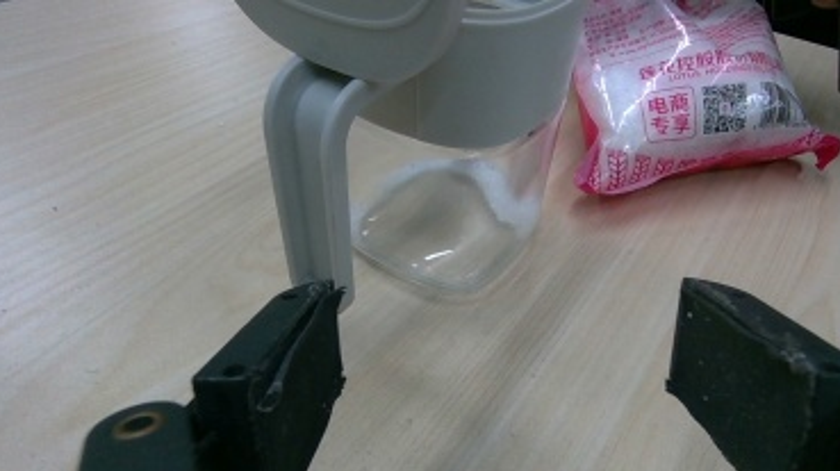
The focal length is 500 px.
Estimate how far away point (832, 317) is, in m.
0.201
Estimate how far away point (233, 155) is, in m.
0.244
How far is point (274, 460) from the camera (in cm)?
6.9
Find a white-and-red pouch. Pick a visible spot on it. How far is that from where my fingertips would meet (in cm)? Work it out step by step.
Where the fingertips would meet: pixel (510, 306), depth ≈ 11.4 cm
White-and-red pouch: pixel (684, 89), depth ≈ 22.3 cm
Forward = object depth - fingertip depth = 22.3 - 11.4 = 10.9 cm
Right of the fingertips ≈ 8.8 cm
Down from the fingertips ≈ -9.1 cm
Total distance = sqrt(forward^2 + right^2 + down^2) = sqrt(10.9^2 + 8.8^2 + (-9.1)^2) = 16.7 cm
